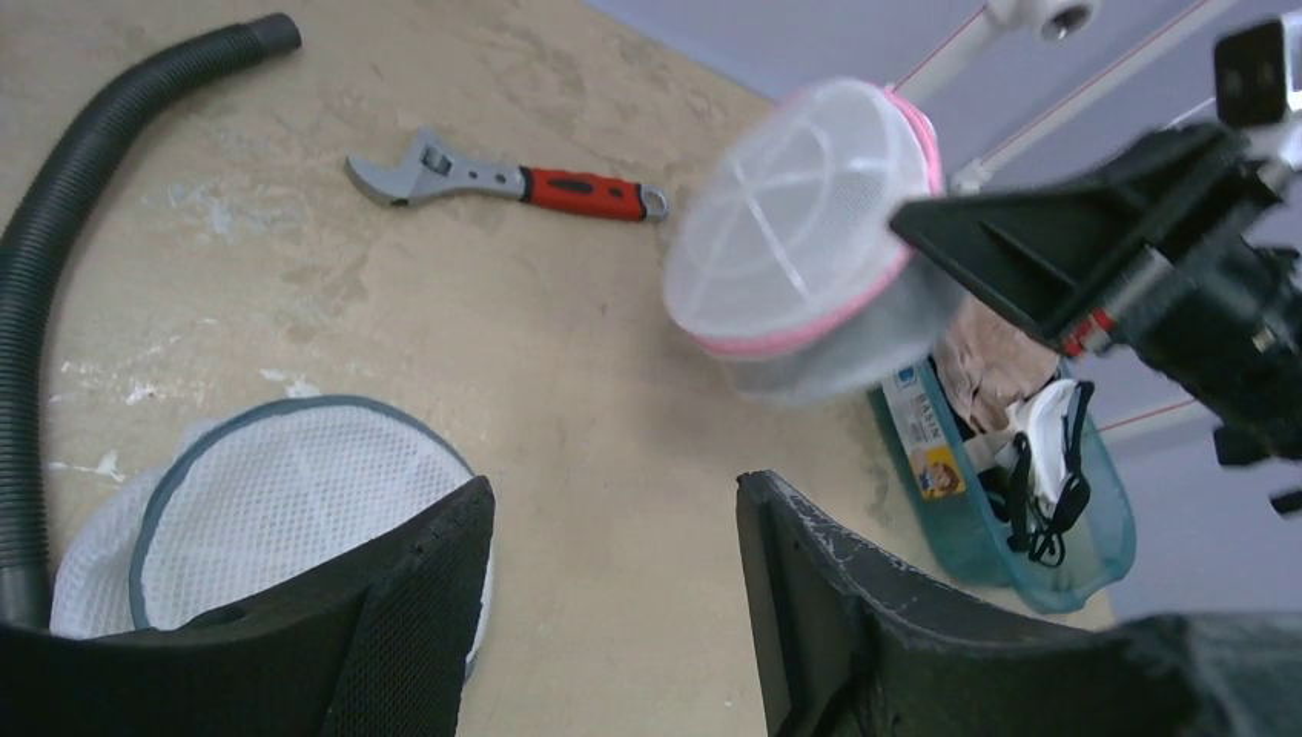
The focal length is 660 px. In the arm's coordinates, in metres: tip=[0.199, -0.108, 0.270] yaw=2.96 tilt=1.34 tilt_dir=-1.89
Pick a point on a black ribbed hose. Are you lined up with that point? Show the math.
Black ribbed hose: at (56, 206)
Going straight down, the gripper lands at: (397, 615)
Error right in the image: about -0.198 m
Error up in the image: about 0.176 m
Image right, in the arm's axes = (cos(yaw), sin(yaw)) = (cos(2.96), sin(2.96)) = (-0.984, 0.181)
Image up, in the arm's axes = (-sin(yaw), cos(yaw)) = (-0.181, -0.984)
Move = error right * image right + error up * image up = -0.198 * (-0.984, 0.181) + 0.176 * (-0.181, -0.984) = (0.163, -0.209) m
Target = tip + move = (0.199, -0.108) + (0.163, -0.209) = (0.362, -0.317) m
Length of the move = sqrt(0.163^2 + (-0.209)^2) = 0.265 m
Lined up (within 0.02 m)? 0.265 >= 0.02, so no
